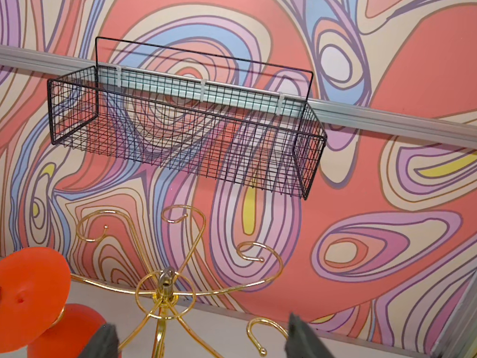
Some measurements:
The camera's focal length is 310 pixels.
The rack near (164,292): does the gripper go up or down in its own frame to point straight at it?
In the gripper's frame, the vertical direction toward the rack near (164,292) is down.
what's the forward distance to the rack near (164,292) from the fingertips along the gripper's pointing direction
Only counting the approach direction, the rack near (164,292) is forward of the fingertip plane by 15.5 centimeters.
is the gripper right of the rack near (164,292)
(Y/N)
Y
